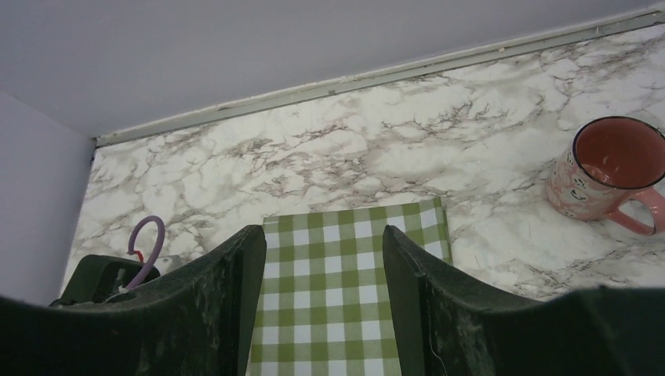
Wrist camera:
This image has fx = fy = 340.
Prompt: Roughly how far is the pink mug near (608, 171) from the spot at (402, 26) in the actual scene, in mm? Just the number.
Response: 360

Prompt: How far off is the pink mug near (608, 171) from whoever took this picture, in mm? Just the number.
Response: 419

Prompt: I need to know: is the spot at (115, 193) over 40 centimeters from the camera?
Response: yes

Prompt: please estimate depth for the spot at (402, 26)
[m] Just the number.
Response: 0.550

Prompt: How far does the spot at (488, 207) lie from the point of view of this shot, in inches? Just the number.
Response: 19.1

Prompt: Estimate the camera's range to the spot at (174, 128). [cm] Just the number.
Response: 71.9

